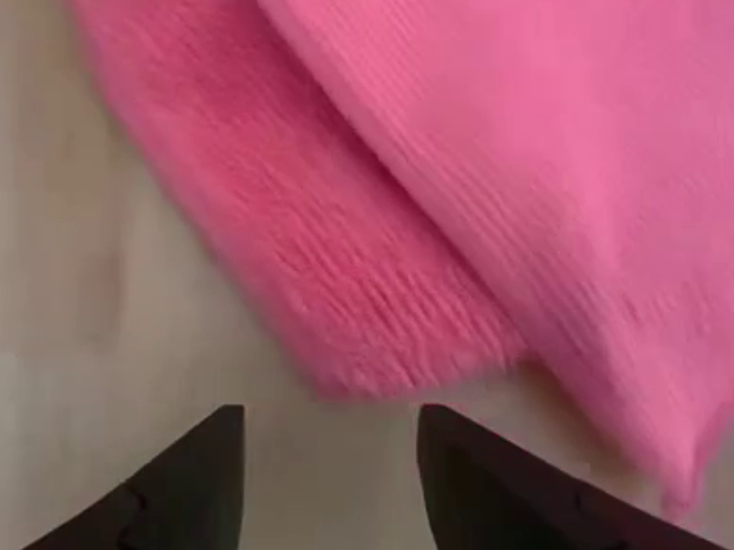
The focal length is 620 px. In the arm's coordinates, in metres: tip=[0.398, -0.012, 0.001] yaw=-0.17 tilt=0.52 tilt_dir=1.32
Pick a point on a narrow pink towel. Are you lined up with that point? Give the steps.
Narrow pink towel: pixel (366, 292)
Spot straight below the gripper: (342, 426)
Offset right in the image ≈ 0.004 m
Offset up in the image ≈ 0.024 m
Image right, in the arm's axes = (cos(yaw), sin(yaw)) = (cos(-0.17), sin(-0.17)) = (0.986, -0.169)
Image up, in the arm's axes = (-sin(yaw), cos(yaw)) = (0.169, 0.986)
Move = offset right · image right + offset up · image up = 0.004 · (0.986, -0.169) + 0.024 · (0.169, 0.986) = (0.008, 0.023) m
Target = tip + move = (0.398, -0.012) + (0.008, 0.023) = (0.406, 0.011) m
Distance to move = √(0.008² + 0.023²) = 0.024 m
Lined up (within 0.02 m)? 0.024 ≥ 0.02, so no
